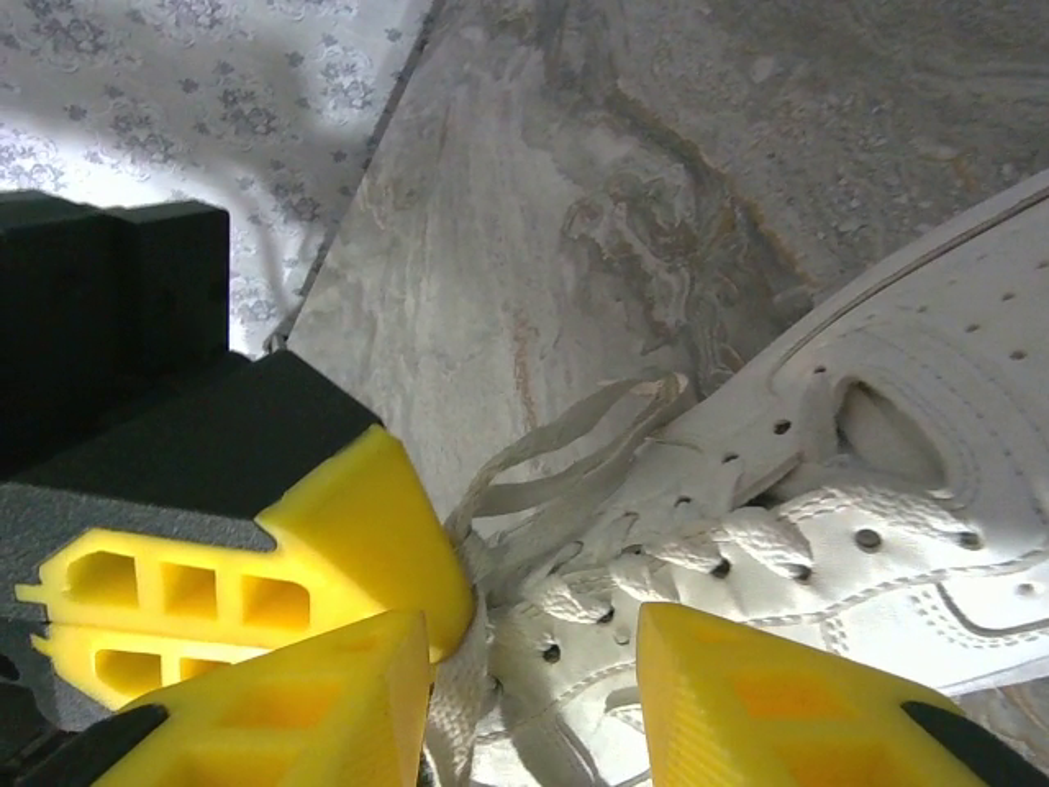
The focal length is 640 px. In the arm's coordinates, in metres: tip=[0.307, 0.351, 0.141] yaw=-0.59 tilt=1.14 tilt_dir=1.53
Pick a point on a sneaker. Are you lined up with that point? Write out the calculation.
Sneaker: pixel (918, 427)
Spot straight below the gripper: (885, 654)
Gap right in the picture ≈ 0.043 m
Gap up in the picture ≈ 0.031 m
Picture right, in the arm's axes = (cos(yaw), sin(yaw)) = (cos(-0.59), sin(-0.59)) = (0.831, -0.556)
Picture up, in the arm's axes = (-sin(yaw), cos(yaw)) = (0.556, 0.831)
Move = gap right · picture right + gap up · picture up = 0.043 · (0.831, -0.556) + 0.031 · (0.556, 0.831) = (0.053, 0.002) m
Target = tip + move = (0.307, 0.351) + (0.053, 0.002) = (0.360, 0.353) m
Distance to move = √(0.053² + 0.002²) = 0.053 m
Lined up (within 0.02 m)? 0.053 ≥ 0.02, so no
